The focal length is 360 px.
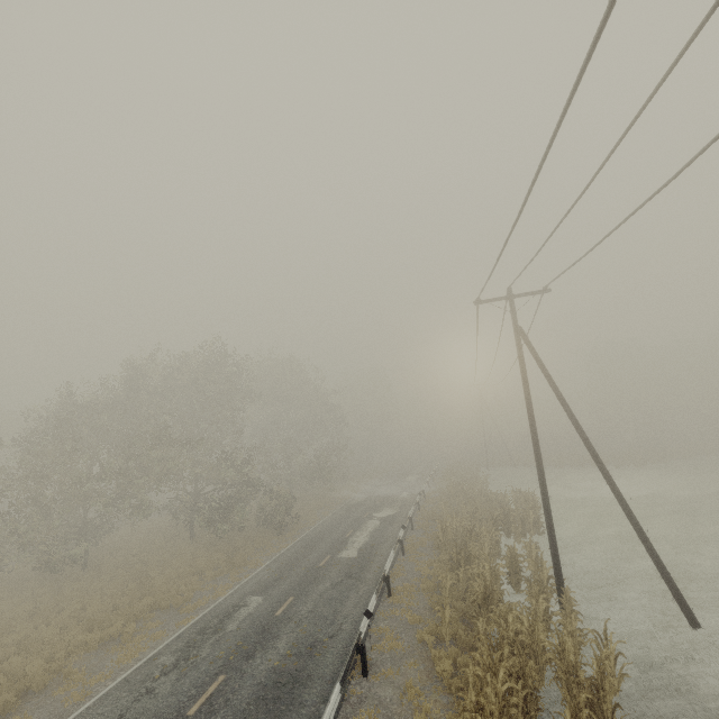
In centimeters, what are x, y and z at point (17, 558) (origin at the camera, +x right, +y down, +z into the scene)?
(-2044, 1192, 2148)

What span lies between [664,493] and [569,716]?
30639 mm

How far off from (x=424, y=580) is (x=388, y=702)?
7.10 meters

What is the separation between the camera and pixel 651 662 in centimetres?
1048

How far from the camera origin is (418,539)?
22734 mm

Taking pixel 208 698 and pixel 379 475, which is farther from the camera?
pixel 379 475

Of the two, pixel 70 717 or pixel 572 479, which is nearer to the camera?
pixel 70 717

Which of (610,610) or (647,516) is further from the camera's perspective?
(647,516)

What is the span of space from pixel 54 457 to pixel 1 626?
1026 cm

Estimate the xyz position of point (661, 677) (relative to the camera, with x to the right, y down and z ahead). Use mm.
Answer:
(8260, 8721, 9844)

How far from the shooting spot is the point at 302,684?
1025cm

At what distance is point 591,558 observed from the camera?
1819 centimetres

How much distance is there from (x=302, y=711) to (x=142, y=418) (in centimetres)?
2204

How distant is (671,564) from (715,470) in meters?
28.4

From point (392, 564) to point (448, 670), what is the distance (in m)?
9.20

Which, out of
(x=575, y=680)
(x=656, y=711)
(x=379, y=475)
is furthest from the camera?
(x=379, y=475)

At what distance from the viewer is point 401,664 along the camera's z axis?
36.1 ft

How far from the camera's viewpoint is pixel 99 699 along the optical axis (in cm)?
1062

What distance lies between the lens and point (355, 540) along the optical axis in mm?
22922

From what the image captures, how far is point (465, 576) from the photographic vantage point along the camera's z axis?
49.6 feet

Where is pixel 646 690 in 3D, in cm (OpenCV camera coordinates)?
(756, 871, 947)

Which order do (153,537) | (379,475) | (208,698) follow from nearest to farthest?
(208,698) → (153,537) → (379,475)
